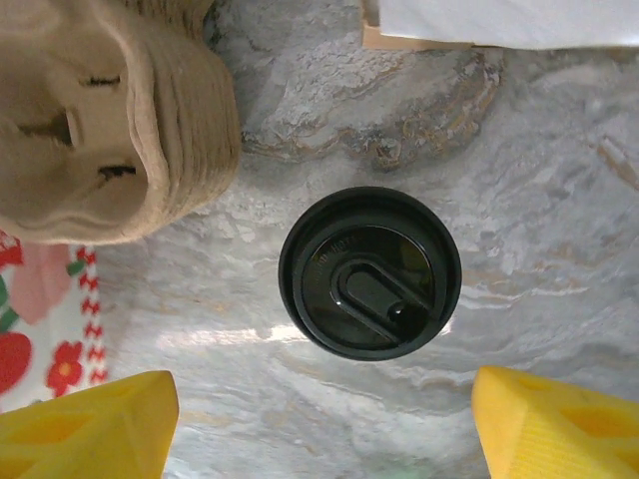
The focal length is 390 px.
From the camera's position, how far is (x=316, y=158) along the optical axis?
28.8 centimetres

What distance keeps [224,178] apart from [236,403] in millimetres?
218

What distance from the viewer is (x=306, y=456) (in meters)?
0.356

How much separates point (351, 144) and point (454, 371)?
20.1 cm

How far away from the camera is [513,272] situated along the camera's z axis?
29.3cm

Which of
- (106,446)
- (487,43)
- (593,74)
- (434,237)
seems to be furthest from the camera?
(593,74)

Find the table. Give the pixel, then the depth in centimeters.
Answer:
[559, 300], 29.5 centimeters

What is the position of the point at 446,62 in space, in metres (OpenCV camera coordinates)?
(0.085, -0.121, 0.263)

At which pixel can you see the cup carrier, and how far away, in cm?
(111, 131), 20.6 cm

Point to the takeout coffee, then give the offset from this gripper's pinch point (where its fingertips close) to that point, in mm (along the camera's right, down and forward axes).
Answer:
(369, 272), offset (21, -21, 84)

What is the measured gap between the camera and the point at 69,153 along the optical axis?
21.0 centimetres

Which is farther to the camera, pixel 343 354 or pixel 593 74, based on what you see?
pixel 593 74

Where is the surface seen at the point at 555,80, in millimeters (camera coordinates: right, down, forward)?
(157, -107, 258)

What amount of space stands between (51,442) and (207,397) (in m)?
0.312

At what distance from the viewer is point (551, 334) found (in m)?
0.302

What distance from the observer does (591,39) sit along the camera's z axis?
0.671 feet

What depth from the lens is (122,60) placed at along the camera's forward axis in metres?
0.184

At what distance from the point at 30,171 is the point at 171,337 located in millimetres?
190

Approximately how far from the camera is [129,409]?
2.89 inches

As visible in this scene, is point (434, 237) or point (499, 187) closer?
point (434, 237)
